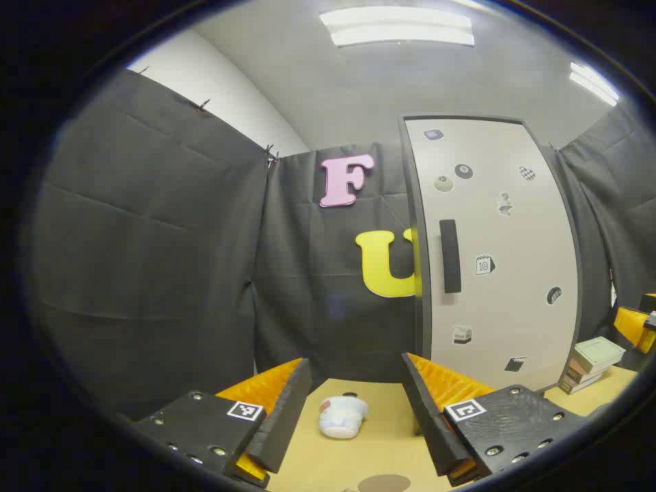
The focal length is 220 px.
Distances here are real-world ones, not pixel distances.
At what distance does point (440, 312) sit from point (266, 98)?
2.823 m

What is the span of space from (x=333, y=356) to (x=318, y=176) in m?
1.077

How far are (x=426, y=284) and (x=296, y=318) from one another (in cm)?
73.1

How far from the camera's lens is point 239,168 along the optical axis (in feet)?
3.620

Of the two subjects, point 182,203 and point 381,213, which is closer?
point 182,203

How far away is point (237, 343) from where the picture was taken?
872mm

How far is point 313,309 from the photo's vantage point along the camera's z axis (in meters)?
0.952

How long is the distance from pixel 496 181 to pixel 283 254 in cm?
95.6

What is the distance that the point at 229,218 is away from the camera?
1011mm

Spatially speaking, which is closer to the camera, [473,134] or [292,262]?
[473,134]

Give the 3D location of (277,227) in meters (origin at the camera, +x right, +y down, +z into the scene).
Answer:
(-0.274, -0.109, 1.141)

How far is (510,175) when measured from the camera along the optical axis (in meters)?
0.324

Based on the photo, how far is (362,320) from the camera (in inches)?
34.20

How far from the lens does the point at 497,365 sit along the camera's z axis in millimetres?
261

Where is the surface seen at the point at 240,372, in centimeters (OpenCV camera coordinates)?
(-43.8, 66.9, 81.7)

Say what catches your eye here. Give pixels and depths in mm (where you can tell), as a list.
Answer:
- brown round coaster (384, 483)
- dark vertical handle (449, 256): 337 mm
- wooden table (384, 437)
- small white container (343, 415)
- pale cabinet door (500, 273): 306 mm

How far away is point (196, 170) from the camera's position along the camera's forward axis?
0.828 meters

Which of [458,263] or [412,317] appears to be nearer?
[458,263]
